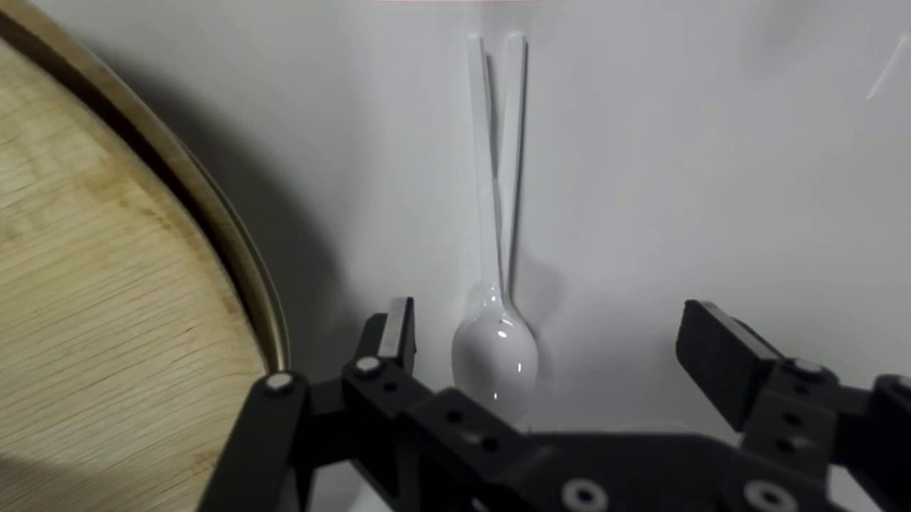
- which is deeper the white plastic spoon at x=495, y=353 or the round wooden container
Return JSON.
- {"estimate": "white plastic spoon"}
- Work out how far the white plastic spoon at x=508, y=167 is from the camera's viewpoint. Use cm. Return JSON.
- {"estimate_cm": 19.6}
